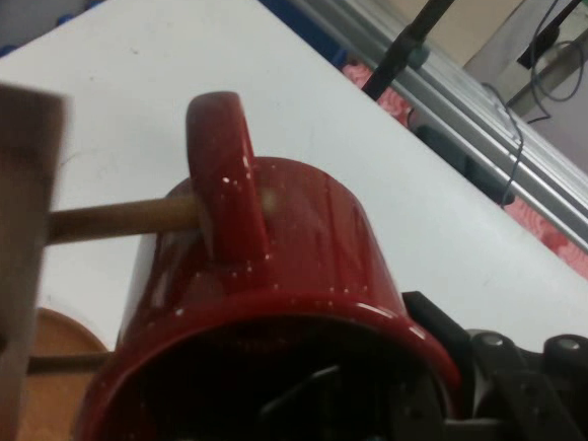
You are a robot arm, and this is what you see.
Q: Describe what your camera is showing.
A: A shiny red mug hangs by its handle on a wooden peg above a white tabletop, with black gripper parts at the lower right and metal rails in the background.
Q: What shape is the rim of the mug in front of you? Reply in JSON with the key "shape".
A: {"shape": "round"}
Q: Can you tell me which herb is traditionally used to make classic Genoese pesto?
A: Basil
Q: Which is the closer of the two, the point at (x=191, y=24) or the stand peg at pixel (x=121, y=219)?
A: stand peg at pixel (x=121, y=219)
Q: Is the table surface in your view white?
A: Yes, it's white.
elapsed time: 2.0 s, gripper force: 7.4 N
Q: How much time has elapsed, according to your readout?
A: 2.0 s
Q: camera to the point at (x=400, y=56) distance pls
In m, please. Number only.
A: 0.682
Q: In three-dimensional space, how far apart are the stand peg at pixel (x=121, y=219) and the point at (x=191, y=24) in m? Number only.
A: 0.514
